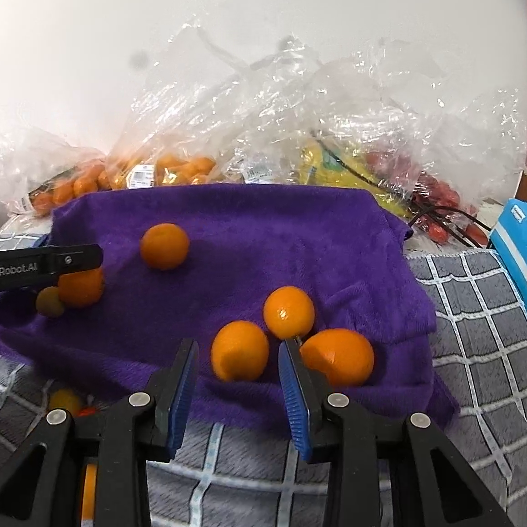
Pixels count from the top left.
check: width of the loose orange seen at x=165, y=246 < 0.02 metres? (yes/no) No
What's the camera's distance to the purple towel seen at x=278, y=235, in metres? 0.254 metres
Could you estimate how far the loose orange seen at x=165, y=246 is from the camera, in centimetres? 22.1 centimetres
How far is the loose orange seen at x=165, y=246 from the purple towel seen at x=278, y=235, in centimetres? 10.2 centimetres
